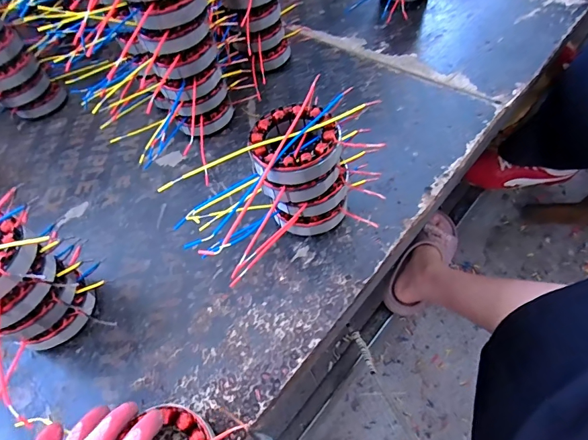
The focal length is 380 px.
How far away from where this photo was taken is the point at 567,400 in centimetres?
42.3

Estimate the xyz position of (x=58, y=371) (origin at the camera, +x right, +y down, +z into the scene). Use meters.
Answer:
(-0.236, 0.153, 0.377)

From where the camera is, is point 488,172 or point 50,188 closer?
point 50,188

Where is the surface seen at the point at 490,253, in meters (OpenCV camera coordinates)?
(0.492, 0.084, 0.976)

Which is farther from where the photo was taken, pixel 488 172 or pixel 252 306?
pixel 488 172

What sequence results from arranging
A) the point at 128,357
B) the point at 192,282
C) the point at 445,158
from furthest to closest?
the point at 445,158 → the point at 192,282 → the point at 128,357

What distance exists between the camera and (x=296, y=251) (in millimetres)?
428

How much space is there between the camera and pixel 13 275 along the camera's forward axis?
0.300 meters

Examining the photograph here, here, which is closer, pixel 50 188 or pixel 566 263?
pixel 50 188

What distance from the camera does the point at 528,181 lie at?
888 millimetres

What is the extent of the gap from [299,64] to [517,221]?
744 mm

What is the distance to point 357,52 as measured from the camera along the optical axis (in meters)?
0.623

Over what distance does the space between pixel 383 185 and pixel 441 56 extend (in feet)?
0.929

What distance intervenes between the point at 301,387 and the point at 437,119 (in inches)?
24.82

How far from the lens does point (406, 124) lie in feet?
1.723

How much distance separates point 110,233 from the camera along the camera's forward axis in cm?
47.2

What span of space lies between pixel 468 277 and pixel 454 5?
19.16 inches

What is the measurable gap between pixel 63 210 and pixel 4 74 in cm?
24.5

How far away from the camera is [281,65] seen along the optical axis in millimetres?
615

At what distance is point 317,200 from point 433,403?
0.644 meters

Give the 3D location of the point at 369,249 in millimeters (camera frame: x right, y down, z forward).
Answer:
(83, 33, 421)

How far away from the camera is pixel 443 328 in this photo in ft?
2.947

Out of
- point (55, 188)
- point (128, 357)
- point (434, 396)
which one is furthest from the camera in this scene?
point (434, 396)
